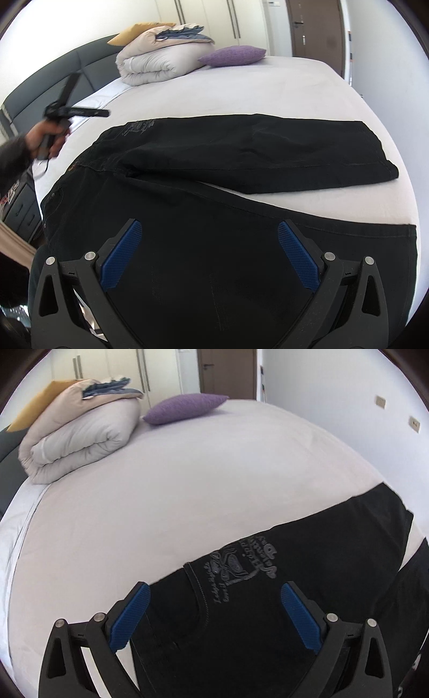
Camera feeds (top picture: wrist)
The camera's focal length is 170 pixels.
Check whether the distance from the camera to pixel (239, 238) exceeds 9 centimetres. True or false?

true

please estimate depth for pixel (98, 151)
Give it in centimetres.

39.0 centimetres

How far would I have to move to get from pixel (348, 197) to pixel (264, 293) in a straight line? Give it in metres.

0.164 metres

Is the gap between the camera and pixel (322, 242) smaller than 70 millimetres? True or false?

false

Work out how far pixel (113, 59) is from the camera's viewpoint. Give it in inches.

47.6 inches

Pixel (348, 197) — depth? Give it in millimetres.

164 millimetres

